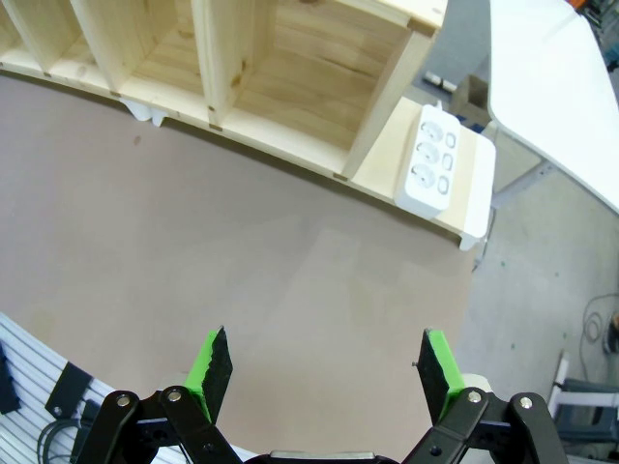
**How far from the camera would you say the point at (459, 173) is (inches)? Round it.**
21 inches

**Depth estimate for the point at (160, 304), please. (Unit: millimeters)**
451 millimeters

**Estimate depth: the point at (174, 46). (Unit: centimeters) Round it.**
49 centimeters

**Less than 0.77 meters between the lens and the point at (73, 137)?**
yes

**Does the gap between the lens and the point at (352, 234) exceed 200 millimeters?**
yes

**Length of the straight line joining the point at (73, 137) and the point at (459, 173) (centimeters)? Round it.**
66 centimeters

